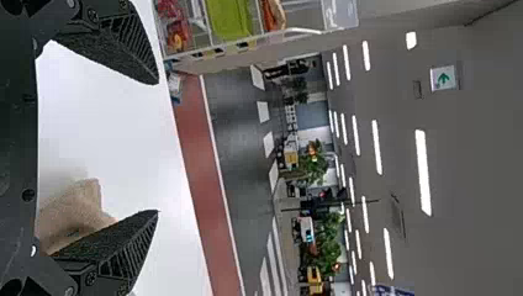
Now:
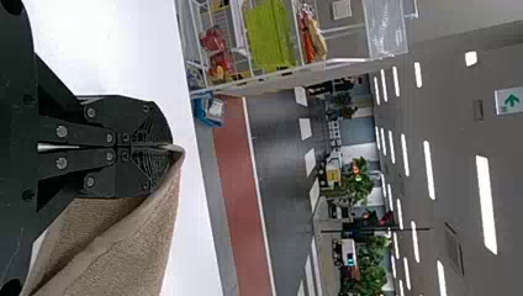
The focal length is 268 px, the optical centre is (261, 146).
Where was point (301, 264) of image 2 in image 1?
[263, 243]
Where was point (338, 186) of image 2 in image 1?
[296, 168]
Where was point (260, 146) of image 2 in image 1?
[220, 128]
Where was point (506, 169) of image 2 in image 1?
[439, 140]
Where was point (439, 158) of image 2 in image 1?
[385, 135]
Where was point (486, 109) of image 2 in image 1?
[423, 87]
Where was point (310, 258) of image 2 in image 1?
[271, 237]
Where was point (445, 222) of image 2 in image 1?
[391, 193]
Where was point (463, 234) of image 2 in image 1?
[405, 202]
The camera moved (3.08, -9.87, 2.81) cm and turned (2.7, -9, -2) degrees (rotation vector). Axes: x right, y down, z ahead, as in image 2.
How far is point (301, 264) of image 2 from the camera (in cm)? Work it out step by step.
Same point in image 1: (263, 243)
Lens distortion: small
Corrected for the turn = (263, 243) rotated by (-2.7, 9, 2) degrees = (302, 260)
Shift in y = 260 − 264 = -4 px, too small to triangulate
Depth by eye ≈ 488.7 cm
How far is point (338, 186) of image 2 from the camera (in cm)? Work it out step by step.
Same point in image 1: (296, 168)
Lens distortion: small
Corrected for the turn = (296, 168) rotated by (-2.7, 9, 2) degrees = (339, 184)
Shift in y = 184 − 186 = -2 px, too small to triangulate
Depth by eye ≈ 882.4 cm
